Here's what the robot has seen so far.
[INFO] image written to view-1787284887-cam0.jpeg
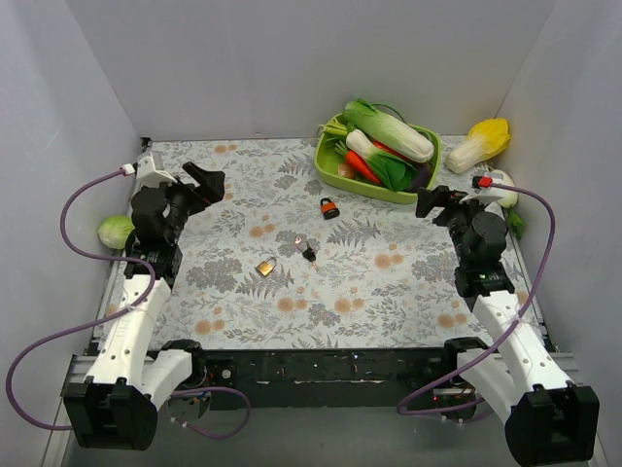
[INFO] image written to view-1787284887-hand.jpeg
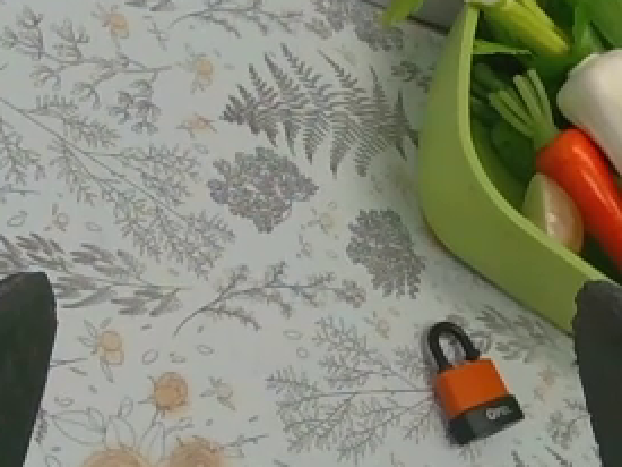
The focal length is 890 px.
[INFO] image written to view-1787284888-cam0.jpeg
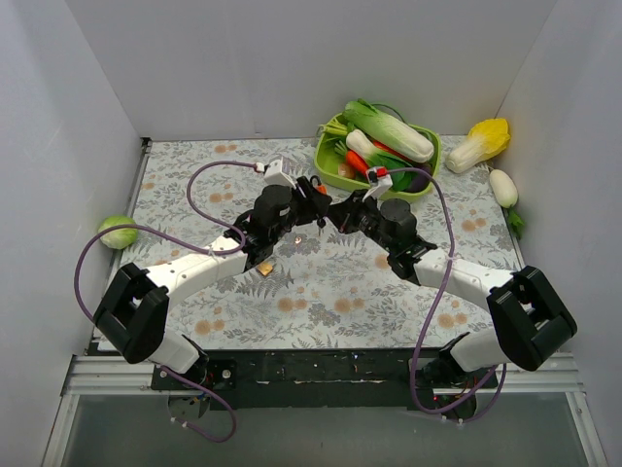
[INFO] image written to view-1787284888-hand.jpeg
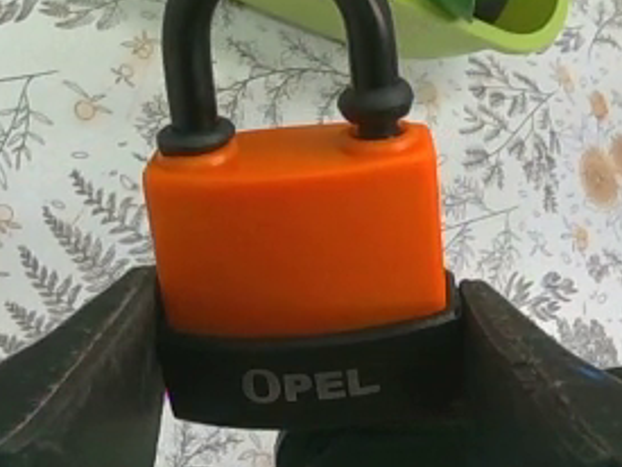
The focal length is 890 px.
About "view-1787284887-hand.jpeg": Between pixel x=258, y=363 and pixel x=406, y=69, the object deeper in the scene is pixel x=406, y=69.
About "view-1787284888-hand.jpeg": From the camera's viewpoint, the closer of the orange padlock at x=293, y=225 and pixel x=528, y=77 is the orange padlock at x=293, y=225.
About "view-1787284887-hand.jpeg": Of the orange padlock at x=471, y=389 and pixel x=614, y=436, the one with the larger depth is the orange padlock at x=471, y=389.
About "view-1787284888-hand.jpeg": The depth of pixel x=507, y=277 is 49.5cm.
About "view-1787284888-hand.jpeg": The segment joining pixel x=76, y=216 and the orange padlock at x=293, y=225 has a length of 23.4cm.
